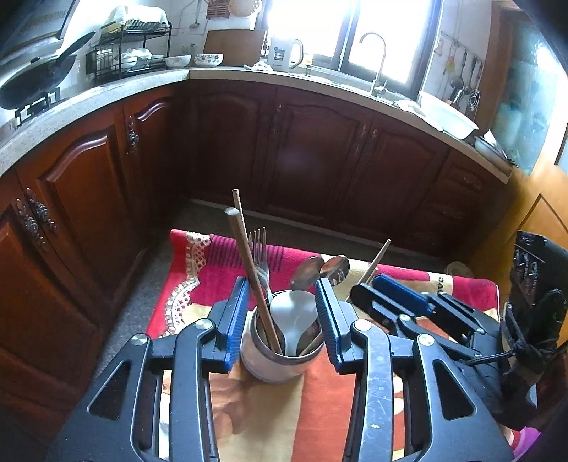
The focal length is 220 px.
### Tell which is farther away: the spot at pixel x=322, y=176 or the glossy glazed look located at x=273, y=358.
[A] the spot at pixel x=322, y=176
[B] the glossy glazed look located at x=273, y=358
A

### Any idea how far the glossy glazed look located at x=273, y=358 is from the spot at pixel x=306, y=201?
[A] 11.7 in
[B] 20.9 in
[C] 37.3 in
C

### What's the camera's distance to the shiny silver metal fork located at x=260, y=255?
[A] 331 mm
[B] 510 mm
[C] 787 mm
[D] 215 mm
D

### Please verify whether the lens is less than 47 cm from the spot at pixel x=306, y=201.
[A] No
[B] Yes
A

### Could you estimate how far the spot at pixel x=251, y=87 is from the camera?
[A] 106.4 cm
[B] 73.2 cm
B

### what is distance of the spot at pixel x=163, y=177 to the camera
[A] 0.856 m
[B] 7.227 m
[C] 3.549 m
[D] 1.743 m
A

